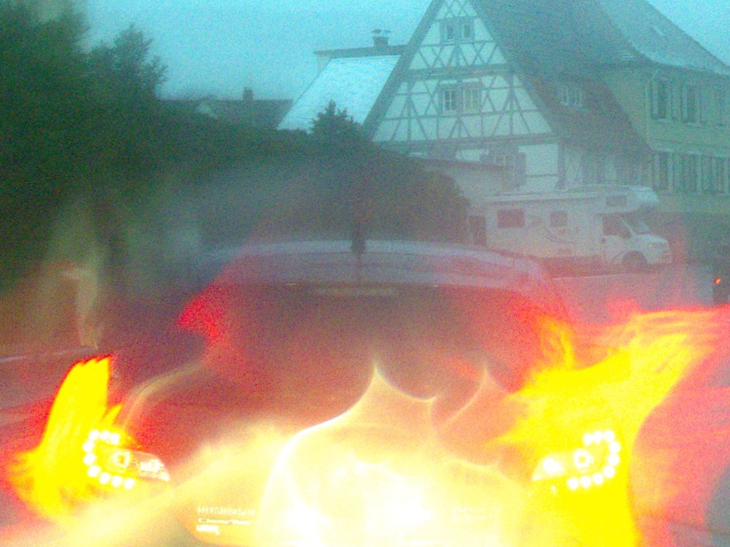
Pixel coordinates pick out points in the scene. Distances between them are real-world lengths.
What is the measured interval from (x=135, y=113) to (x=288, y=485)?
25.3 m

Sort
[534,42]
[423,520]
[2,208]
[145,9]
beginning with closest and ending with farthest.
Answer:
[423,520], [2,208], [145,9], [534,42]

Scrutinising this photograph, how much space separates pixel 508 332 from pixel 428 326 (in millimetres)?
228

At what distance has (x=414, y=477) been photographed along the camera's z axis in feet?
18.3

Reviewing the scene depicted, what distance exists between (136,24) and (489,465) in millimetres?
26441

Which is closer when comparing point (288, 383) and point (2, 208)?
point (288, 383)

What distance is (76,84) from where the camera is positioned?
97.7ft

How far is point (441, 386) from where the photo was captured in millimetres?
5621

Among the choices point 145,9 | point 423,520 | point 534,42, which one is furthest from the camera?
point 534,42

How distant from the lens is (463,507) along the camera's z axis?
553 centimetres

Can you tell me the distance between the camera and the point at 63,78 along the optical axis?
1177 inches

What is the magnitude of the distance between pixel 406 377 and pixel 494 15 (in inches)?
2842

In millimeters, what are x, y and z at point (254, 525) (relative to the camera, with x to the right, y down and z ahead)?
(-284, 645, 5548)

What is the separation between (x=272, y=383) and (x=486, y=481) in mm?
611

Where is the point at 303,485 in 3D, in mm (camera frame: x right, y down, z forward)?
(-156, 542, 5536)

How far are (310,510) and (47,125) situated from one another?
24.1 meters

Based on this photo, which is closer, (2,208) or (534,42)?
(2,208)

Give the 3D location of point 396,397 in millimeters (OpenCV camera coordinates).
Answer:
(83, 320, 5572)

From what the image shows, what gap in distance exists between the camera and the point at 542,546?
5.54m

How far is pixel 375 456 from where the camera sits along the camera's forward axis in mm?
5520

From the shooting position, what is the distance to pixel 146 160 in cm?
3040

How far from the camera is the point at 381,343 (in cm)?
558

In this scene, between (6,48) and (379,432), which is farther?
(6,48)
